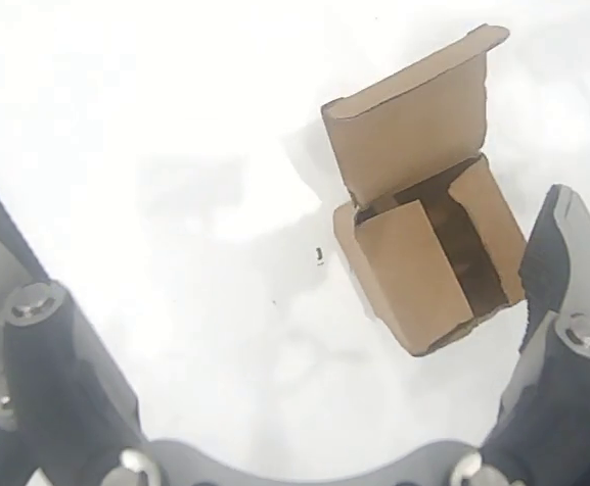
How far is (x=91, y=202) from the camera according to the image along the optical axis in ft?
1.092

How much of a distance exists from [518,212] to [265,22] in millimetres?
222

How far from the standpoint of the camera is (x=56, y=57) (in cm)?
32.3

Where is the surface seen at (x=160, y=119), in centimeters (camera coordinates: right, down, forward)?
(-9.2, -8.4, 32.8)

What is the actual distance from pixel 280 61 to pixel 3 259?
27.7 cm

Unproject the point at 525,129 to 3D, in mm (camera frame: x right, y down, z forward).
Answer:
(163, -80, 332)

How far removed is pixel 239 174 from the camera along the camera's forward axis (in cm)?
33.2

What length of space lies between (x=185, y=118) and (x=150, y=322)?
139 millimetres

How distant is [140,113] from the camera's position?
1.074 feet

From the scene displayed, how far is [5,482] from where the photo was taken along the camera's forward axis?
0.274ft

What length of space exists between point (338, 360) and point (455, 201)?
15.0cm

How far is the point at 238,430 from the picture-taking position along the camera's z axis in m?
0.349

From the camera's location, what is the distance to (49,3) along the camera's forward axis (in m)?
0.318

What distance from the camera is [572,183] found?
13.27 inches

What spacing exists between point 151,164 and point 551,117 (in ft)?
0.928

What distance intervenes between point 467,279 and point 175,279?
7.45 inches

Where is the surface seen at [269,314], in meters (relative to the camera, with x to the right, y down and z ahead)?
(-0.017, 0.048, 0.341)

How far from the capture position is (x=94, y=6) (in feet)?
1.047
